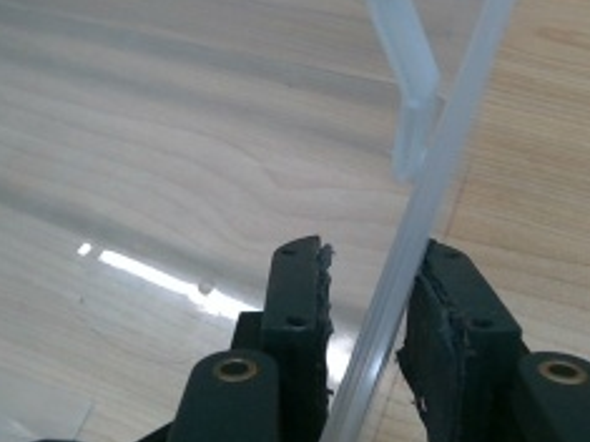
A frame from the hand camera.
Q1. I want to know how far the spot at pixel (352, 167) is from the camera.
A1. 21.4 cm, roughly.

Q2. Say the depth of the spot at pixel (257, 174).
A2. About 22.0 cm.

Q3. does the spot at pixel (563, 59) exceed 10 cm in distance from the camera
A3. Yes.

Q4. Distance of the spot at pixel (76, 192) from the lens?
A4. Roughly 23.3 cm.

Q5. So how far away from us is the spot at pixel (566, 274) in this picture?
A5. Its depth is about 17.7 cm.

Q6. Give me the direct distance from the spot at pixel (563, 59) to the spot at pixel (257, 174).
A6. I'd say 13.3 cm.

